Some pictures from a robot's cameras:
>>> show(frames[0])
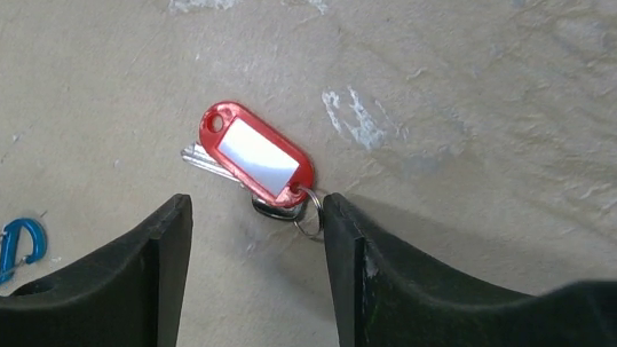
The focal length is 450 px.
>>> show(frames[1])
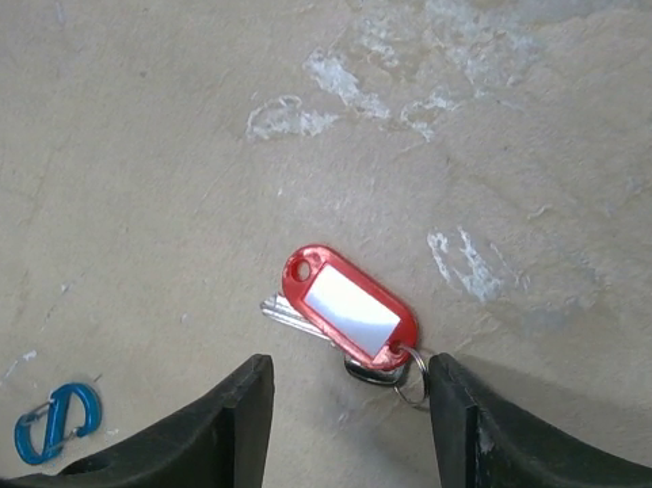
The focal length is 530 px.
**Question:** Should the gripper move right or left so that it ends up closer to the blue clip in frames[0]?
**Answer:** left

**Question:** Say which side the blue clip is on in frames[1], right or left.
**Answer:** left

